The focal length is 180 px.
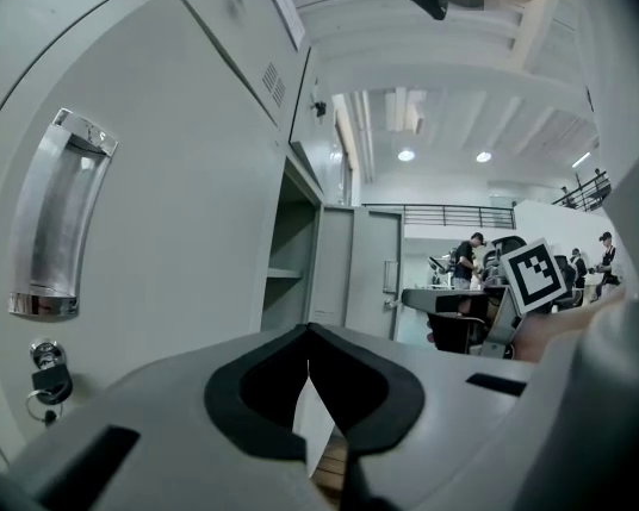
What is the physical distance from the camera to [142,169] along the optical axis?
82mm

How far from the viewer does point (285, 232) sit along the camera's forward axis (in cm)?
59.2

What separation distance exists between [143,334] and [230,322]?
0.107 meters

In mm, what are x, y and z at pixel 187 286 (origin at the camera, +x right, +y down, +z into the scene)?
(-116, 30, 136)

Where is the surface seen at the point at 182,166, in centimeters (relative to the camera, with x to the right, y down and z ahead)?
(-11.4, -7.4, 11.4)

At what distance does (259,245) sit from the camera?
247 mm

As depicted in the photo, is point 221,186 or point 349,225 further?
point 349,225

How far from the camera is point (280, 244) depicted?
0.590 metres

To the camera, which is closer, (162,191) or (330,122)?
(162,191)

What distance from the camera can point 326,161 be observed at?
0.523 meters

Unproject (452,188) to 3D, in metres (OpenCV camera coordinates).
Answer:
(4.369, -2.046, 4.991)

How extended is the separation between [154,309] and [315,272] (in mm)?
424

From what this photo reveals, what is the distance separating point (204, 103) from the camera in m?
0.116

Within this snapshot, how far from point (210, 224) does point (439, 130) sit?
5802 millimetres

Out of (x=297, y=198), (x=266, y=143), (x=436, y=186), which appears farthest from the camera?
(x=436, y=186)

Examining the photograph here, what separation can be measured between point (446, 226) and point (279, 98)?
643.4 centimetres

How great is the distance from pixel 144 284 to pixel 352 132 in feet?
16.889

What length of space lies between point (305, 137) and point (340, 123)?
15.022ft

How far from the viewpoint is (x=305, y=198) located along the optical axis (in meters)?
0.519

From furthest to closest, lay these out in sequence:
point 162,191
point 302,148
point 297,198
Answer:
point 297,198, point 302,148, point 162,191

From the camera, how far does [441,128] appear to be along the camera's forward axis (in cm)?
359.5

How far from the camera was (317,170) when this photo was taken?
0.439m

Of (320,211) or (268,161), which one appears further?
(320,211)
